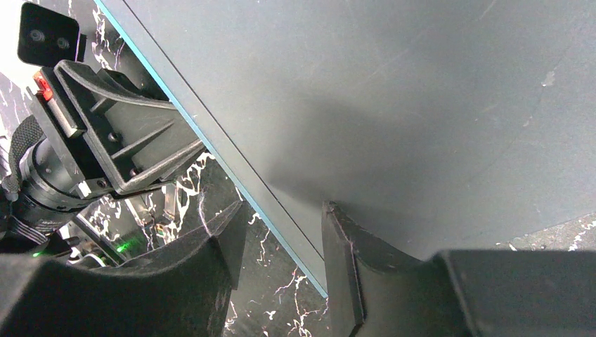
Checking: how far is pixel column 55, row 128 from my camera right now? (in mm) Just the number.
196
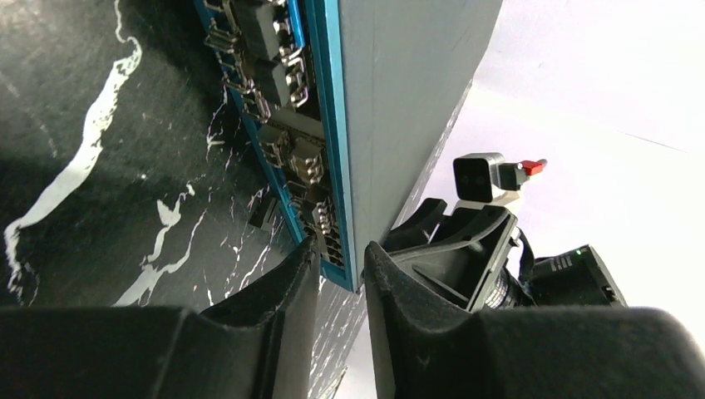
Checking: how far is pixel column 683, row 49 from my camera right now? (in mm) Just the number.
476
